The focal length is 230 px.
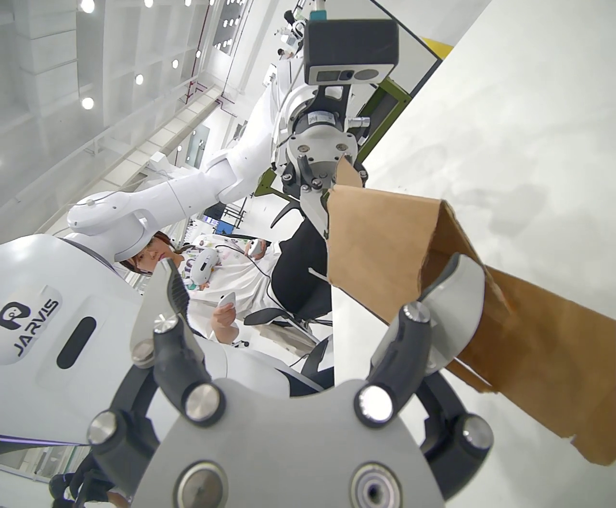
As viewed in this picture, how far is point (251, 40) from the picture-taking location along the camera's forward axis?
16.549ft

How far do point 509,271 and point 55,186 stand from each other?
18.933 ft

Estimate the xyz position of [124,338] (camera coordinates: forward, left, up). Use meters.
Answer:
(0.335, 0.274, -0.152)

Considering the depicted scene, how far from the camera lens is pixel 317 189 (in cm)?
21.7

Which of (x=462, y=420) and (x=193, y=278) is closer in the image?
(x=462, y=420)

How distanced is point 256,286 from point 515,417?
82.8 cm

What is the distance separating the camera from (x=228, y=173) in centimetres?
47.3

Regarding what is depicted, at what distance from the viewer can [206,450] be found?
4.9 centimetres

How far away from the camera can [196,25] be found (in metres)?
4.965

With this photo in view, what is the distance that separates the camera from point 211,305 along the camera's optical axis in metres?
0.923

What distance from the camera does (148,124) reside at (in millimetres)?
5183

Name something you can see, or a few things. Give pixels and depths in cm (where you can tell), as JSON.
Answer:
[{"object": "white table", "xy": [505, 120], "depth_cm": 27.5}, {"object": "carton panel", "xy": [380, 239]}]

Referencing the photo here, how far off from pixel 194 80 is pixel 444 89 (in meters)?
7.445

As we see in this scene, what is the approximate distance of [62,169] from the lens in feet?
12.091

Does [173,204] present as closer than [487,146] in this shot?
No

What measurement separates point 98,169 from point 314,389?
5942 millimetres

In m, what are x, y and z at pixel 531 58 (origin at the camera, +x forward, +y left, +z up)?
(0.258, -0.297, 0.235)

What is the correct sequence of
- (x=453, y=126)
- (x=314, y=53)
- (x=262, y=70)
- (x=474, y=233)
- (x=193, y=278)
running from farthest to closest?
(x=262, y=70)
(x=193, y=278)
(x=453, y=126)
(x=474, y=233)
(x=314, y=53)
